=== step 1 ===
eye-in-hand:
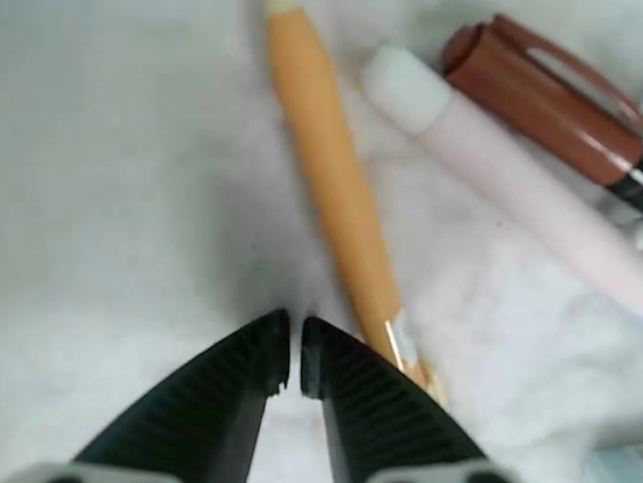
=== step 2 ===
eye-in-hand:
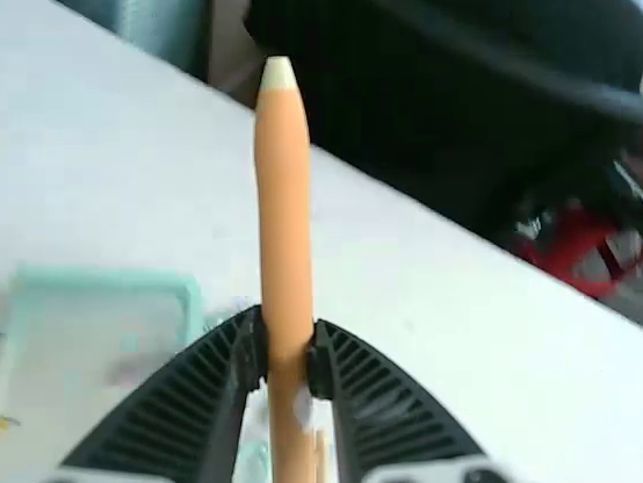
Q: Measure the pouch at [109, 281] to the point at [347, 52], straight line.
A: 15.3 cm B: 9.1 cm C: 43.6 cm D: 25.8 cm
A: C
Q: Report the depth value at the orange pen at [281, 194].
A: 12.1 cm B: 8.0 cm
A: A
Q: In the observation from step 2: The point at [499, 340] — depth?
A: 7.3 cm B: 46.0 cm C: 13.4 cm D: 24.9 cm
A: B
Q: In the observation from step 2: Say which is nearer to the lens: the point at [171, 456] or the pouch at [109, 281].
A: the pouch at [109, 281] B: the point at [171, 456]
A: B
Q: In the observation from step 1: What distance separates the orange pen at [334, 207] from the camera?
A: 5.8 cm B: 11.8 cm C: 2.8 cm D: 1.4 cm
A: B
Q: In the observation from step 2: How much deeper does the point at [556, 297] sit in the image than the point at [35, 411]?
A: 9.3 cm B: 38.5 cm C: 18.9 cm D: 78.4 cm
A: C
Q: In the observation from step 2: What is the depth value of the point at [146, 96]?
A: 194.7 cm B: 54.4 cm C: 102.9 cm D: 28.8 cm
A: B
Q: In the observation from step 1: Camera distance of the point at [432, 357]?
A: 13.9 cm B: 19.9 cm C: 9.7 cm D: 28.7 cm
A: A
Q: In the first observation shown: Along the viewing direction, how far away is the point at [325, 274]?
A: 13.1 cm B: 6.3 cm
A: A
